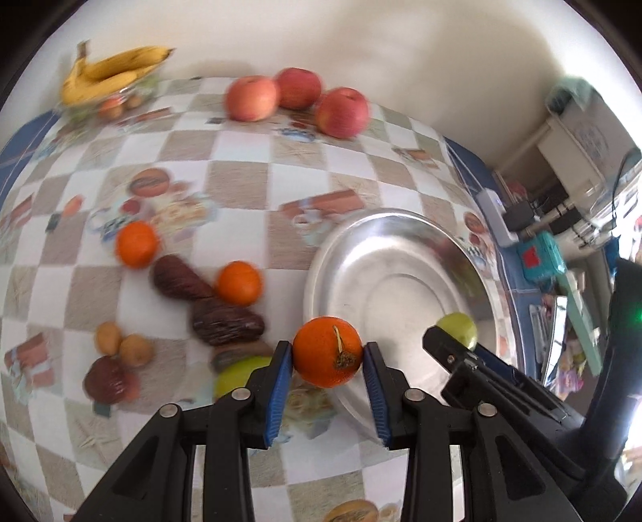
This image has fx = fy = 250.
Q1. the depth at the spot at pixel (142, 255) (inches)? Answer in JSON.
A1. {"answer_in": 5.9}

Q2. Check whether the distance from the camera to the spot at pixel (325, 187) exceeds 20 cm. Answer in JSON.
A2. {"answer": true}

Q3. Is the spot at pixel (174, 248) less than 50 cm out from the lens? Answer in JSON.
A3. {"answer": true}

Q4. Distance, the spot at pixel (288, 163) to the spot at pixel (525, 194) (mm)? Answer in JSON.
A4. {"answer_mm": 630}

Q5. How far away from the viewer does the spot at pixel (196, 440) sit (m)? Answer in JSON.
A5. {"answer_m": 0.061}

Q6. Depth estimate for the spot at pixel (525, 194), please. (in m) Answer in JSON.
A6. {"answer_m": 0.471}

